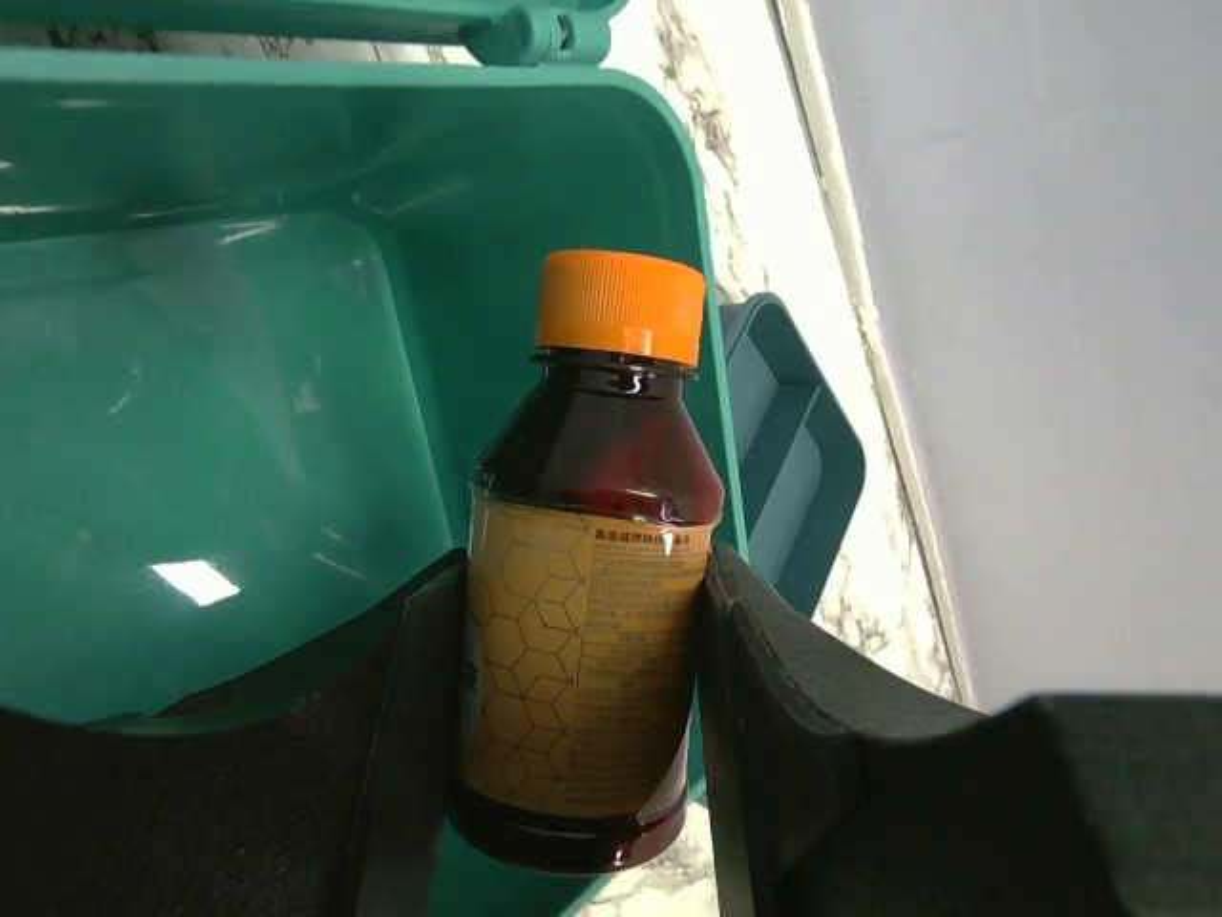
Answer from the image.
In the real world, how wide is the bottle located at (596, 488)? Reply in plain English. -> The real-world width of the bottle located at (596, 488) is close to 3.8 cm.
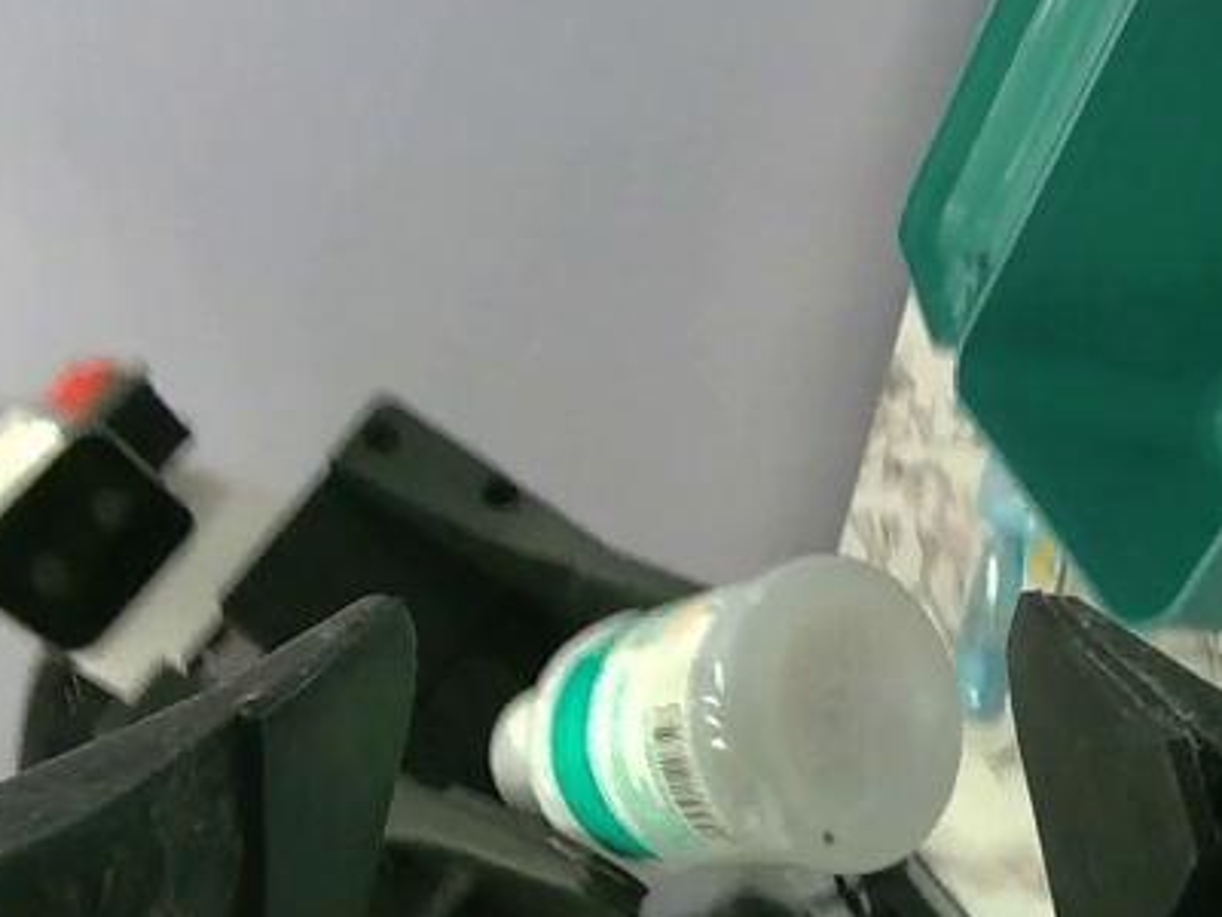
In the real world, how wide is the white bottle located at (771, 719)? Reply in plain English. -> The real-world width of the white bottle located at (771, 719) is close to 3.9 cm.
